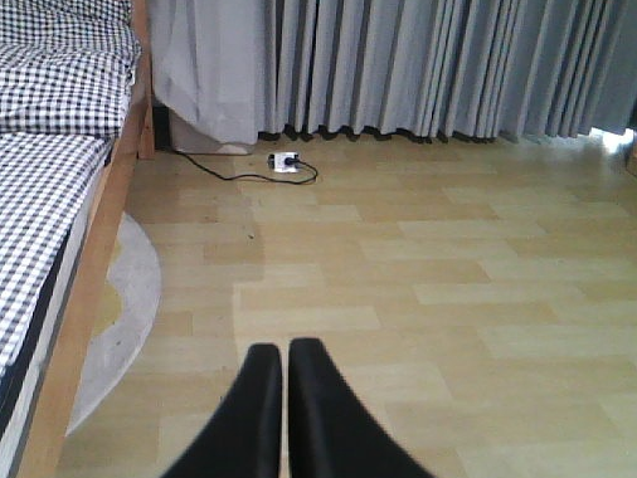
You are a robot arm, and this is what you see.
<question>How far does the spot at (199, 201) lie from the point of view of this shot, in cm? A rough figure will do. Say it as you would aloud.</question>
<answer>two hundred fourteen centimetres</answer>
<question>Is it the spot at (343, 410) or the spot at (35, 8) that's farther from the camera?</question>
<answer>the spot at (35, 8)</answer>
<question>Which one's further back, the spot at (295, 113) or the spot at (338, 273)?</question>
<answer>the spot at (295, 113)</answer>
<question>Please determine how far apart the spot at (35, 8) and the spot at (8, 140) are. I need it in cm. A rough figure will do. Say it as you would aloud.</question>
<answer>eighty-five centimetres</answer>
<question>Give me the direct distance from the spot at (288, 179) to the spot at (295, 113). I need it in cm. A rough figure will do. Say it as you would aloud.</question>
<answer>forty-two centimetres</answer>
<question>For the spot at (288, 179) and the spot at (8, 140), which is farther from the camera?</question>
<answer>the spot at (288, 179)</answer>
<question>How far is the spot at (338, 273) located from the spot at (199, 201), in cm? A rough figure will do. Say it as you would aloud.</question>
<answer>sixty-one centimetres</answer>
